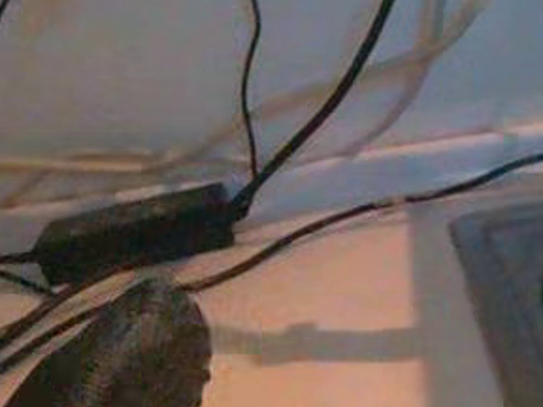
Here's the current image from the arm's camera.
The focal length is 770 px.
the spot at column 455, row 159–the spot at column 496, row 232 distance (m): 0.090
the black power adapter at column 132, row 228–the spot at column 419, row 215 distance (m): 0.194
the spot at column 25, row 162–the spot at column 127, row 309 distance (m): 0.508
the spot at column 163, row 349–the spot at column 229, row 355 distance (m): 0.319
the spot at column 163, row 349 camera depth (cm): 8.8
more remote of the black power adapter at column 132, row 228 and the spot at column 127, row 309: black power adapter at column 132, row 228
